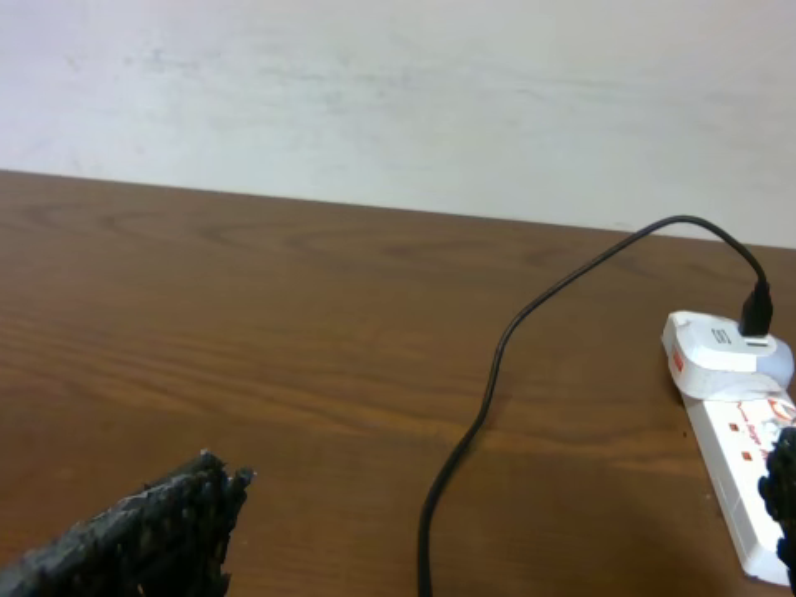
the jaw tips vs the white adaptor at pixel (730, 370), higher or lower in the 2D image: Lower.
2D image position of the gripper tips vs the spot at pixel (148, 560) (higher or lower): Higher.
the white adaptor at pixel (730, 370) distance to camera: 32.1 cm.
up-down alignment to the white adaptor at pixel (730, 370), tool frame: 10.3 cm down.
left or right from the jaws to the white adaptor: Right.
